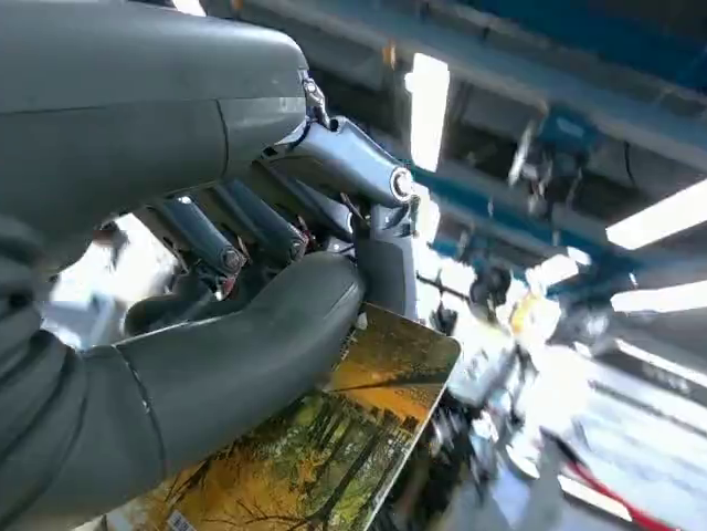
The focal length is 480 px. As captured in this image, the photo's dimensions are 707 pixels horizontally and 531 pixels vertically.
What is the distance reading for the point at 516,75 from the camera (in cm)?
218.6

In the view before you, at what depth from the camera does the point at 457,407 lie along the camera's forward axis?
196.7 cm

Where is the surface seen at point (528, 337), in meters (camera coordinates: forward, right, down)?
(2.079, 0.784, 0.324)

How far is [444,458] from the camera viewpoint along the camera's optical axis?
2.04 meters

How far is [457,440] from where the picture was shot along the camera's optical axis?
6.620 feet

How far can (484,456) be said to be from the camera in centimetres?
204.4

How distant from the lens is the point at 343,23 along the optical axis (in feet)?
7.57

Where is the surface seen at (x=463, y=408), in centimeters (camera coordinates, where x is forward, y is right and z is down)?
(196.9, 46.4, 60.3)

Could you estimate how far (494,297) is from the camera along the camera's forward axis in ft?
6.85

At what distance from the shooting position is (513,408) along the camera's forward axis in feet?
6.68

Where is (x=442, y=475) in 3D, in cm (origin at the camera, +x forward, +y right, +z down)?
(205.9, 39.3, 92.4)

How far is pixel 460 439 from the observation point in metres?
2.02
